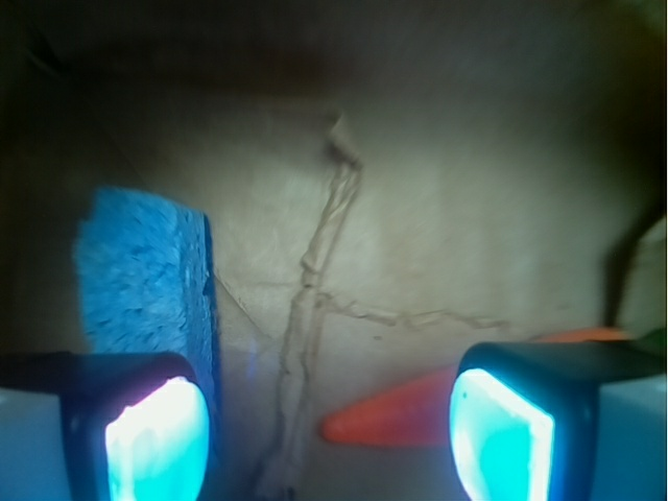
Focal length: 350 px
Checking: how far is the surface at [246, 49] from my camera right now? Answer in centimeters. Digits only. 10
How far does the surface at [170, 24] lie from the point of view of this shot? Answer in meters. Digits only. 0.09
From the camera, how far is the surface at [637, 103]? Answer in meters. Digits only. 0.11
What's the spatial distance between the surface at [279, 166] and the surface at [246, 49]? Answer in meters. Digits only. 0.04
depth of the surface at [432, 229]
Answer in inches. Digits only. 4
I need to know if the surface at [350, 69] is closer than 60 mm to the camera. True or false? false
